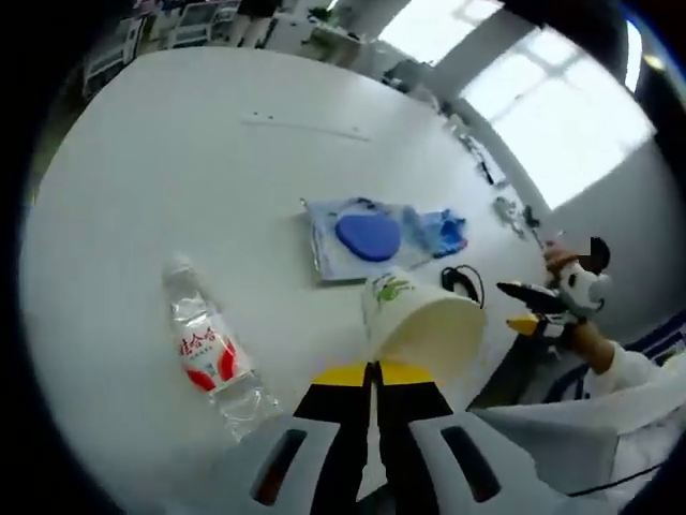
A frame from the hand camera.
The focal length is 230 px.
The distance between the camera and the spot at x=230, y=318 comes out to 7 inches.
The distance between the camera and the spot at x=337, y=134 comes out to 16 inches.
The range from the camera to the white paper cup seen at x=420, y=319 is 5 inches.
